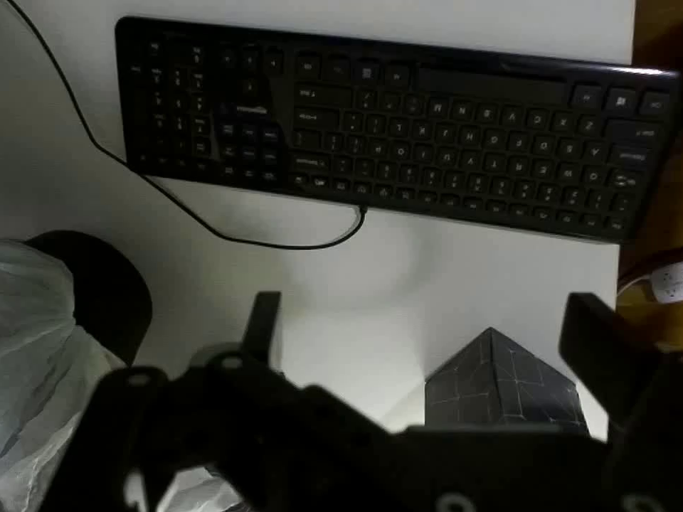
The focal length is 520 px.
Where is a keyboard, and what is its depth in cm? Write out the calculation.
Location: (388, 132)
Edges: (119, 97), (664, 159)
Size in pixels = sqrt((664 - 119)^2 + (159 - 97)^2) = 549 px
Real size: about 45.4 cm
Distance from the camera = focal length * real size / size in pixels = 520 * 45.4 / 549 = 43.0 cm
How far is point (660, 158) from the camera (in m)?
0.39
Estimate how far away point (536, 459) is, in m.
0.09
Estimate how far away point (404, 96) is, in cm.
41.5
